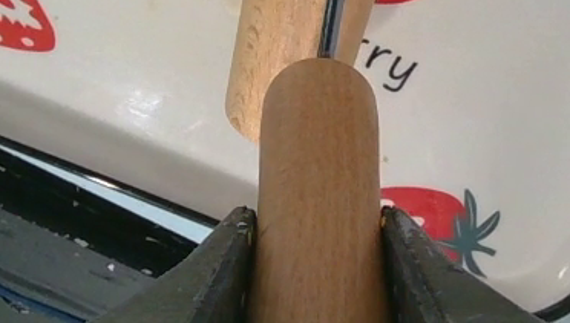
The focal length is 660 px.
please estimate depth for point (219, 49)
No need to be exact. 0.27m
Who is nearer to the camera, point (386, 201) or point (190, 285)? point (190, 285)
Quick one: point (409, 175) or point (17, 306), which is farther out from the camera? point (17, 306)
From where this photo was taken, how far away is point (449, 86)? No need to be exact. 0.26m
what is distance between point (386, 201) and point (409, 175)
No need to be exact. 0.02m
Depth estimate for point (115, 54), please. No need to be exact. 0.27m
